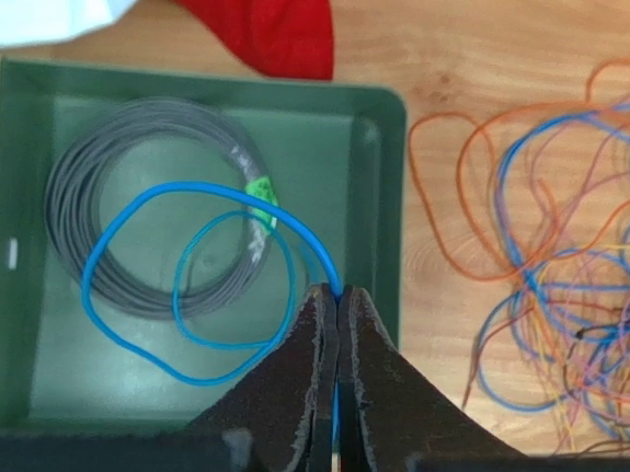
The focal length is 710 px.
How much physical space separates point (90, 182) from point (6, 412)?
0.124 metres

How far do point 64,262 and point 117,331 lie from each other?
4.7cm

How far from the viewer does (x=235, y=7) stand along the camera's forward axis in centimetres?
39.5

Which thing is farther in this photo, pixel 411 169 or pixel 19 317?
pixel 411 169

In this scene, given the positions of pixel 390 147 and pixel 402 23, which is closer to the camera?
pixel 390 147

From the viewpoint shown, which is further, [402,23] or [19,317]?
[402,23]

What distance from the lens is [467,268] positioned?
41.5 centimetres

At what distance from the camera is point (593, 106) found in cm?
42.9

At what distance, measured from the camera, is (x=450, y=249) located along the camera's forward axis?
0.415 meters

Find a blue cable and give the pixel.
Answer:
(190, 261)

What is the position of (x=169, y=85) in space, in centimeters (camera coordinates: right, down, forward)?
(-7.6, -7.9, 37.3)

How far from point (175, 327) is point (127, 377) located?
0.121ft

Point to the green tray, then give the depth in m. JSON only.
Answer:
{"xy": [19, 366], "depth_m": 0.373}

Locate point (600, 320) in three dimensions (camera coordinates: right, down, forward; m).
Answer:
(0.171, 0.050, 0.420)

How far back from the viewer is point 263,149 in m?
0.408

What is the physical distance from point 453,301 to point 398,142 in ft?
0.340

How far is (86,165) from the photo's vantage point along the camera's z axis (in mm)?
387

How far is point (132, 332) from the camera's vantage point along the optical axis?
395 millimetres

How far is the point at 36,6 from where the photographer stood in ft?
1.099

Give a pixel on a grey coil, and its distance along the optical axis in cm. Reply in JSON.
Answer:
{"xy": [140, 218], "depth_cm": 39.7}
